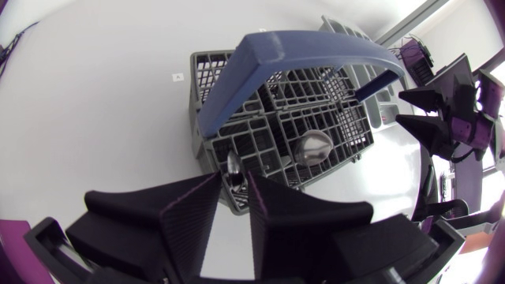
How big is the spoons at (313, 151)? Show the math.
True size ≈ 3.1 cm
Edges: (313, 129), (313, 165)
Size in pixels = 165 - 129 = 36 px
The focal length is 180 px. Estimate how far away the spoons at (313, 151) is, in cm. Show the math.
Distance = focal length · true size / size in pixels = 180 · 3.1 / 36 = 15.5 cm
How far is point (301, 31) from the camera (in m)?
0.067
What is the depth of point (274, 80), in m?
0.173
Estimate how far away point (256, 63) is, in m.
0.061
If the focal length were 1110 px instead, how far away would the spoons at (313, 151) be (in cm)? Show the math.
Distance = focal length · true size / size in pixels = 1110 · 3.1 / 36 = 95.6 cm
